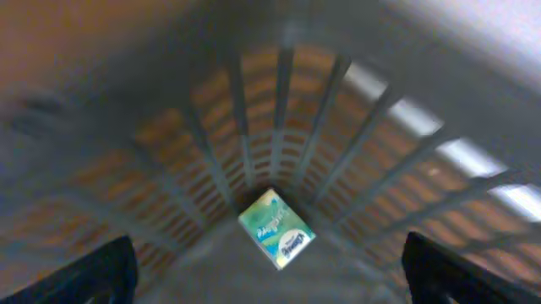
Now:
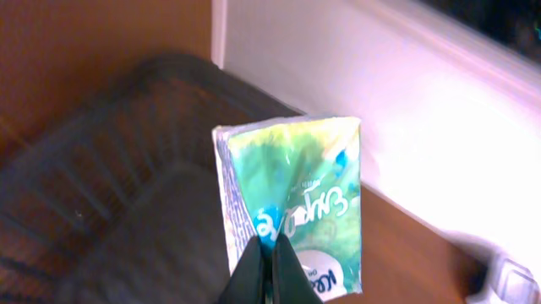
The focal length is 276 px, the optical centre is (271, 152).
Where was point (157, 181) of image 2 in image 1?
[228, 218]
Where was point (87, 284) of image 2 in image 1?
out of view
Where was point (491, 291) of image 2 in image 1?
out of view
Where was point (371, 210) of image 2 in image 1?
out of view
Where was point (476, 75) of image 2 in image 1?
out of view
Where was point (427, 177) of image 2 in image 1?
out of view
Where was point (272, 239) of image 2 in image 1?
moved
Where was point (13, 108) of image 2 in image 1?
out of view
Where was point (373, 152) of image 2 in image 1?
out of view
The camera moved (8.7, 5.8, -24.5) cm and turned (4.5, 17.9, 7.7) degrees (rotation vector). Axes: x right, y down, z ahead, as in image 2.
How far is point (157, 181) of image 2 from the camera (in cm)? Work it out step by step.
In image 1: (228, 218)
Lens distortion: small
Corrected for the turn = (228, 218) rotated by (-4.5, -17.9, -7.7) degrees = (142, 262)
Parallax in y = 262 − 181 = 81 px
Pixels from centre = 262 − 152 = 110 px
Depth = (focal length × move down − pixels from centre × move ahead) ÷ parallax = (276 × 5.8 − 110 × (-24.5)) ÷ 81 = (1600.8 − (-2695)) ÷ 81 = 4295.8 ÷ 81 = 53.0 cm
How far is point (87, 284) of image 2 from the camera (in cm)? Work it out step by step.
In image 1: out of view, so can't triangulate
Depth ≈ 43.2 cm
